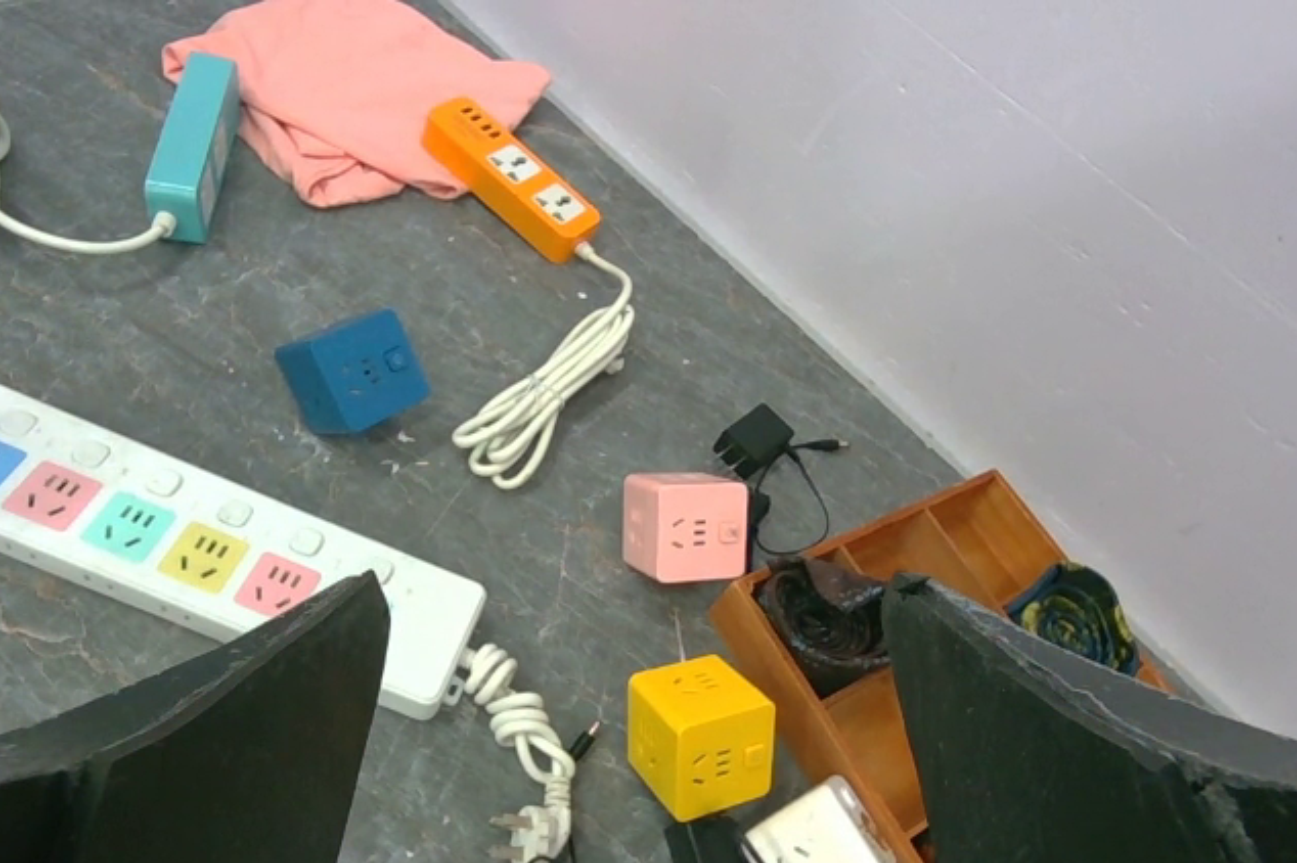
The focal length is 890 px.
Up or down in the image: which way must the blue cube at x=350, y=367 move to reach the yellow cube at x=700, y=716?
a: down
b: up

a: down

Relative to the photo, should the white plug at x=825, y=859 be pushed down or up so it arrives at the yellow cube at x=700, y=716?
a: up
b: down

a: up

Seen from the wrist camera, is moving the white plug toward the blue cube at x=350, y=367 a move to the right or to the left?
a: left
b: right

a: left

